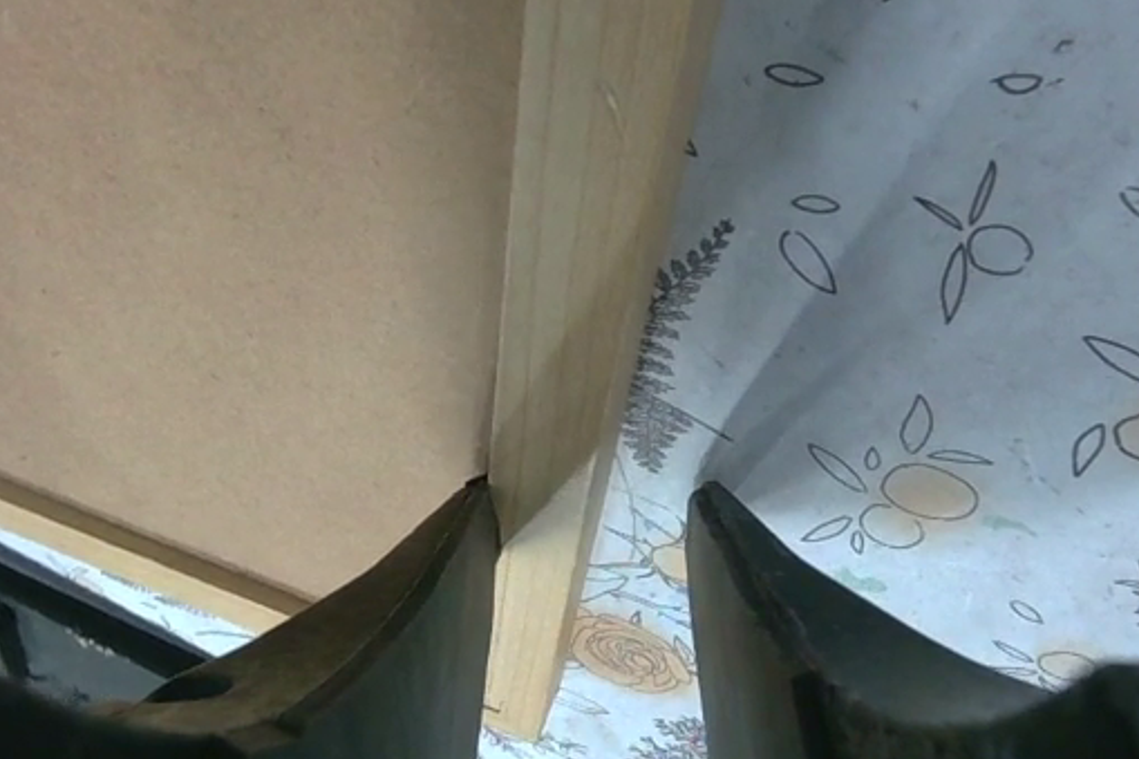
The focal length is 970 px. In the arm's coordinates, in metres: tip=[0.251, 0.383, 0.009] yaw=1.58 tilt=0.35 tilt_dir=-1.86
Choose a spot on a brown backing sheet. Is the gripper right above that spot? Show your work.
Brown backing sheet: pixel (74, 81)
Spot straight below the gripper: (590, 501)
Offset right in the image: about -0.068 m
Offset up in the image: about 0.060 m
Image right, in the arm's axes = (cos(yaw), sin(yaw)) = (cos(1.58), sin(1.58)) = (-0.009, 1.000)
Image up, in the arm's axes = (-sin(yaw), cos(yaw)) = (-1.000, -0.009)
Move = offset right * image right + offset up * image up = -0.068 * (-0.009, 1.000) + 0.060 * (-1.000, -0.009) = (-0.059, -0.069) m
Goal = tip + move = (0.251, 0.383) + (-0.059, -0.069) = (0.192, 0.314) m
Length of the move = sqrt((-0.059)^2 + (-0.069)^2) = 0.091 m
Lined up (within 0.02 m)? 0.091 >= 0.02, so no
